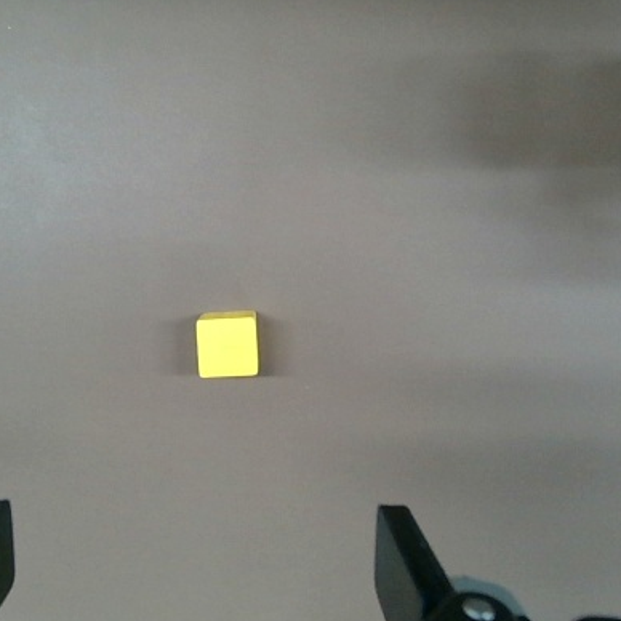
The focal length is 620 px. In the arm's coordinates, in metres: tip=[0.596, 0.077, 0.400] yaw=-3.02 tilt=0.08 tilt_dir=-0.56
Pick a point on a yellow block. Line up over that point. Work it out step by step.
Yellow block: pixel (224, 344)
Where the gripper would land: (250, 339)
Gap right in the picture ≈ -0.022 m
Gap up in the picture ≈ -0.005 m
Picture right, in the arm's axes = (cos(yaw), sin(yaw)) = (cos(-3.02), sin(-3.02)) = (-0.993, -0.121)
Picture up, in the arm's axes = (-sin(yaw), cos(yaw)) = (0.121, -0.993)
Move = gap right · picture right + gap up · picture up = -0.022 · (-0.993, -0.121) + (-0.005) · (0.121, -0.993) = (0.021, 0.008) m
New position = tip + move = (0.596, 0.077) + (0.021, 0.008) = (0.617, 0.085) m
Distance to move = √(0.021² + 0.008²) = 0.022 m
Lined up before moving (within 0.02 m)? 0.022 ≥ 0.02, so no
